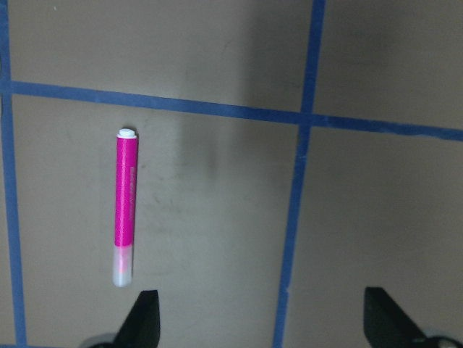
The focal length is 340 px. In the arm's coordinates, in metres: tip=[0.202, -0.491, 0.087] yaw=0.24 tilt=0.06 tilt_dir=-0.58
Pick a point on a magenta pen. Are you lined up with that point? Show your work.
Magenta pen: at (127, 141)
Spot straight below the gripper: (242, 219)
Gap right in the picture ≈ -0.089 m
Gap up in the picture ≈ 0.068 m
Picture right, in the arm's axes = (cos(yaw), sin(yaw)) = (cos(0.24), sin(0.24)) = (0.971, 0.238)
Picture up, in the arm's axes = (-sin(yaw), cos(yaw)) = (-0.238, 0.971)
Move = gap right * picture right + gap up * picture up = -0.089 * (0.971, 0.238) + 0.068 * (-0.238, 0.971) = (-0.103, 0.045) m
New position = tip + move = (0.202, -0.491) + (-0.103, 0.045) = (0.099, -0.446) m
Length of the move = sqrt((-0.103)^2 + 0.045^2) = 0.112 m
Lined up (within 0.02 m)? 0.112 >= 0.02, so no
